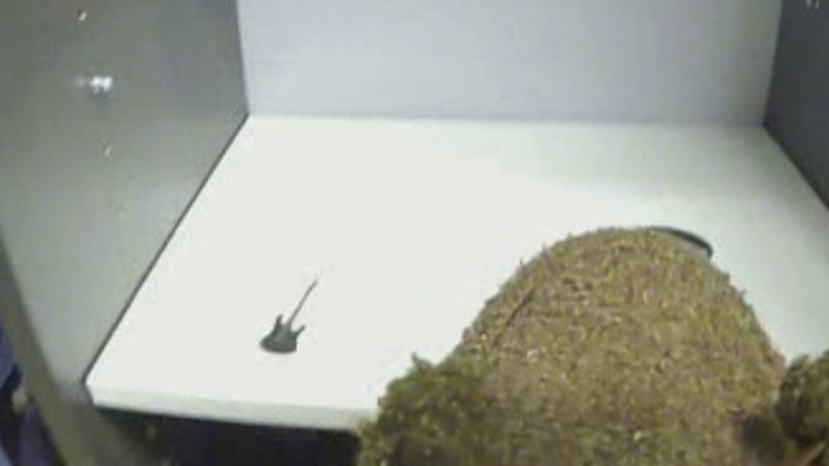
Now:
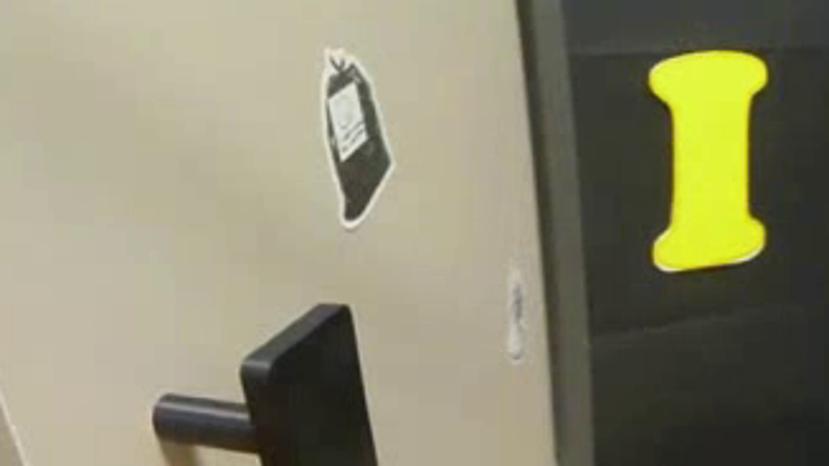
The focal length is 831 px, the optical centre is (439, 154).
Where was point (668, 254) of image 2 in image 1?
out of view
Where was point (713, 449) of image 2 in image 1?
out of view
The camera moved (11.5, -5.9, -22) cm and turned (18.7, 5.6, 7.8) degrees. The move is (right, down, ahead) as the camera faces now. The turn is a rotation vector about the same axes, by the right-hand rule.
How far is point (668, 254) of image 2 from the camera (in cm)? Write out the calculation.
Same point in image 1: out of view, so can't triangulate
Estimated depth ~ 101.0 cm
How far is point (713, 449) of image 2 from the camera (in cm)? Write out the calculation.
Same point in image 1: out of view, so can't triangulate
Estimated depth ~ 106.7 cm
